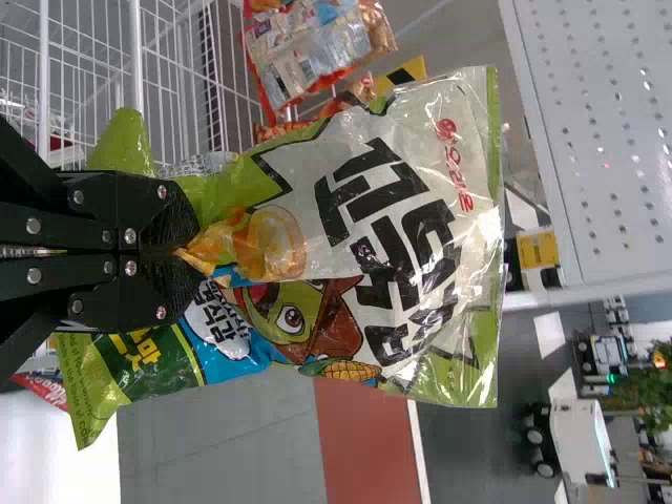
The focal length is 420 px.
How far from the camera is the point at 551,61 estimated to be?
443mm

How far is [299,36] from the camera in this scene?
1.897 feet

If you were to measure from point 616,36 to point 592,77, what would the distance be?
4.2cm

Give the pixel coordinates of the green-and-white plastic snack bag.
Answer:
[368, 227]

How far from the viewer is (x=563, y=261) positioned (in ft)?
1.376

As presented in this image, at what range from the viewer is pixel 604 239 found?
15.84 inches

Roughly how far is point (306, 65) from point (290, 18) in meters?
0.083

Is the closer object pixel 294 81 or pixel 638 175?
pixel 638 175

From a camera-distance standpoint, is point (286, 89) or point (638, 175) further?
point (286, 89)

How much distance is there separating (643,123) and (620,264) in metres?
0.137

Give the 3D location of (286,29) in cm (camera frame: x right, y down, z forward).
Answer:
(-7.9, -31.9, 59.5)

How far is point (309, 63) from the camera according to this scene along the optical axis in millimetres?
582

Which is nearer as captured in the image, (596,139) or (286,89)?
(596,139)

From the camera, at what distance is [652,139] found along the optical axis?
388mm

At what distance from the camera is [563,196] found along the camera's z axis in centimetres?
42.5

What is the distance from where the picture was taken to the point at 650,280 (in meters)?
0.380

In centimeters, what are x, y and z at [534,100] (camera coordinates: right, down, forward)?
(21.2, -16.4, 44.9)
